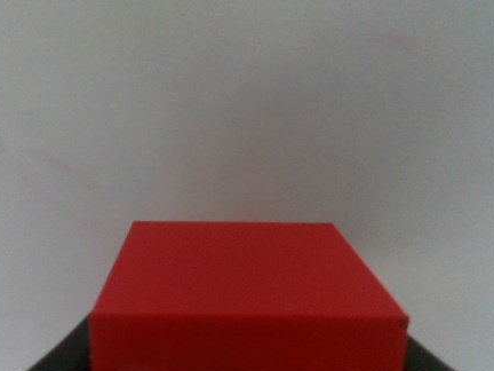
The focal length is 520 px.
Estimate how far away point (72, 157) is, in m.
0.18
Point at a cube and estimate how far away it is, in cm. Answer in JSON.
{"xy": [247, 315], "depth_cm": 9.2}
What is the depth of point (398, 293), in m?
0.19
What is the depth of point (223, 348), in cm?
9.2
